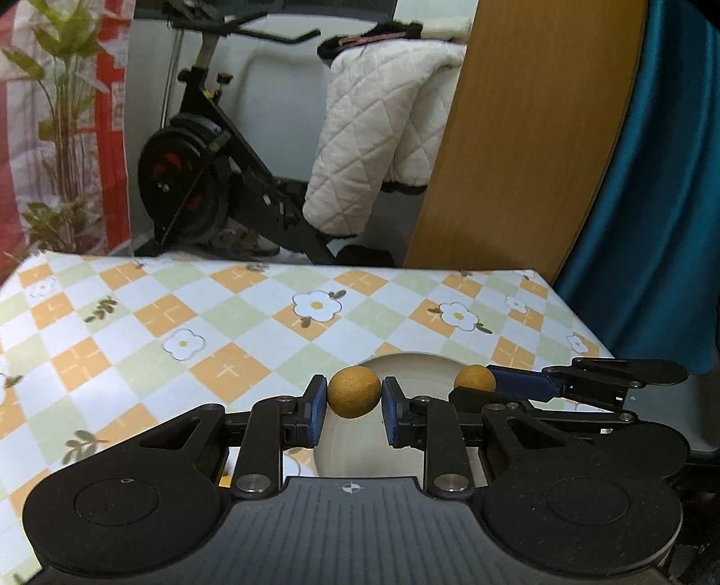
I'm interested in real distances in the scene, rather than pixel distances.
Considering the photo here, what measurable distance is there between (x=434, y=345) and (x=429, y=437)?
0.959ft

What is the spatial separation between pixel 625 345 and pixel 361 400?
60.5 centimetres

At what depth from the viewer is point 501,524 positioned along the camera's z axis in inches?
1.76

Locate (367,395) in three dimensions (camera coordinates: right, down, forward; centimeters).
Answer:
(0.7, 4.2, 15.2)

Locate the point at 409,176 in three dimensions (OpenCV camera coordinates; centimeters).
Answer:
(13.2, -29.8, 73.4)

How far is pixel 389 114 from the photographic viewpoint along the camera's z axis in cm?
61.7

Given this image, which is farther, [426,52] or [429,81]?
[429,81]

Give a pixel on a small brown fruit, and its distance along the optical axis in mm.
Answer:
(353,392), 152 mm

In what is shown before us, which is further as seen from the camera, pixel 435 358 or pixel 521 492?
pixel 435 358

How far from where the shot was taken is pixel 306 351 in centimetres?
32.5

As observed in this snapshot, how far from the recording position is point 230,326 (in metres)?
0.33

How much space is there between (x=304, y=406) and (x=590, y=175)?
24.67 inches

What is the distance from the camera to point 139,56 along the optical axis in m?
0.84

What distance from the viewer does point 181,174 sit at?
100.2 centimetres

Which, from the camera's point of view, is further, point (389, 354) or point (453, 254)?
point (453, 254)

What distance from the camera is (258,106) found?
3.622 ft

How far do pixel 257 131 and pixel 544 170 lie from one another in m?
1.07

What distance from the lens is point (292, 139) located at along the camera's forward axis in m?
1.15
